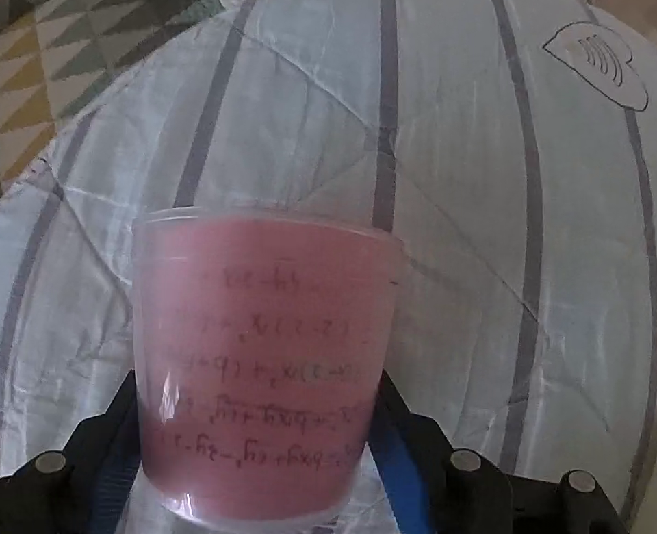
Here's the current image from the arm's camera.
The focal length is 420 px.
The camera is separated from the pale blue striped quilt at (x=538, y=231) by 14.6 cm.
The estimated depth of the point at (x=560, y=269) from the camera is 14.2 cm.
The offset in depth of the point at (x=421, y=243) relative to the point at (x=298, y=339) is 6.0 cm.
